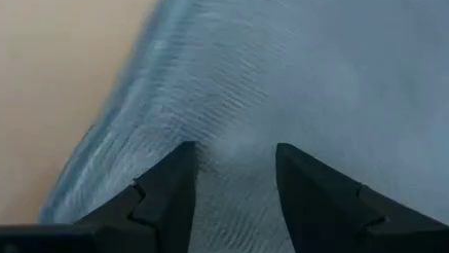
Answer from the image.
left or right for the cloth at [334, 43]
Should be right.
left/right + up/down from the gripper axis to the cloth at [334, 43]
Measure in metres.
The gripper should go 0.038 m right and 0.032 m up.
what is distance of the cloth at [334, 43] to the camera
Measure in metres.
It's roughly 0.126 m from the lens.
